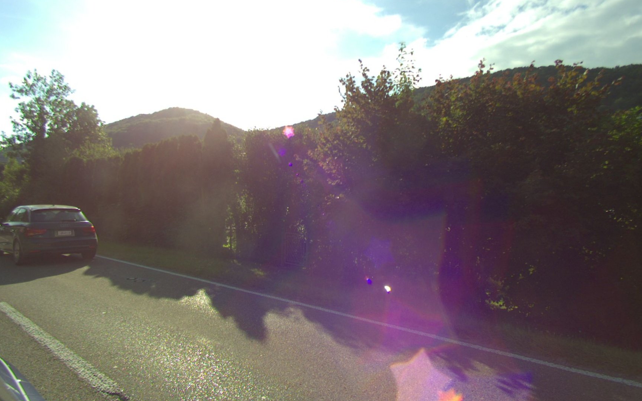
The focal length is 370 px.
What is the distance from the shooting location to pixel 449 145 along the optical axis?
860cm

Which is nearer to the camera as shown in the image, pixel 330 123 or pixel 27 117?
pixel 330 123

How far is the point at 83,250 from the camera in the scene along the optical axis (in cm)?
785

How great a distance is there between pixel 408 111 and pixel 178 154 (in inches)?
391

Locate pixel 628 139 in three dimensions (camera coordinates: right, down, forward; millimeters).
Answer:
(5252, -1010, 6516)

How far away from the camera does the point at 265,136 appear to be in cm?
1171

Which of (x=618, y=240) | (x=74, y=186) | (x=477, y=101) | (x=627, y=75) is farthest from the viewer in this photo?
(x=74, y=186)

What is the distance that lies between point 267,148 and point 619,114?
8.01 m

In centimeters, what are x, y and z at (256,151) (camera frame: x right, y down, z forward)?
(-193, -144, 1109)

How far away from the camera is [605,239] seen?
20.2 feet

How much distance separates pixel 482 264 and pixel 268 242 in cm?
638

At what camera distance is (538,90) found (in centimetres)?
612

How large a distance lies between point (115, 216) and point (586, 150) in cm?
1847

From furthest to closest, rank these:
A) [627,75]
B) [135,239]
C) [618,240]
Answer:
[135,239] > [618,240] > [627,75]

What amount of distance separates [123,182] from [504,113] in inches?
645

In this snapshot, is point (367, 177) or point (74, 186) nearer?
point (367, 177)

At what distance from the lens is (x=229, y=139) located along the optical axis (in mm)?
12871

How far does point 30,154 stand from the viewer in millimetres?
30484

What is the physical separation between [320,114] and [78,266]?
669 cm

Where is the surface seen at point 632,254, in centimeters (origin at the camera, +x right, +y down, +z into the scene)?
(501, 84, 616)

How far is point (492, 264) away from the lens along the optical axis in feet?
26.4

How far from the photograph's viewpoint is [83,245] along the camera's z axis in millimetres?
7888
